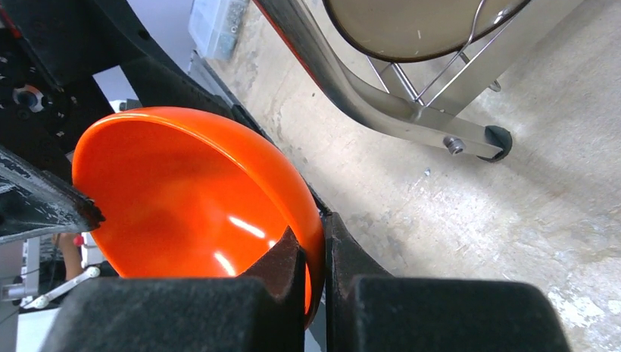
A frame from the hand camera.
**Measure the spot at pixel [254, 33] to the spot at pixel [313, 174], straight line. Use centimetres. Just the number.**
26.7

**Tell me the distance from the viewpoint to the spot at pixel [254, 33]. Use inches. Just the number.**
19.9

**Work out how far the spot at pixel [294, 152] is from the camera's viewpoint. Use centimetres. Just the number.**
40.5

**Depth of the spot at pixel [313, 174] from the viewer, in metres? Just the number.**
0.373

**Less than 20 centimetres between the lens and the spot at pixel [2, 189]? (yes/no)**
yes

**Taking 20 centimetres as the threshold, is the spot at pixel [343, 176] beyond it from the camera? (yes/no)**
yes

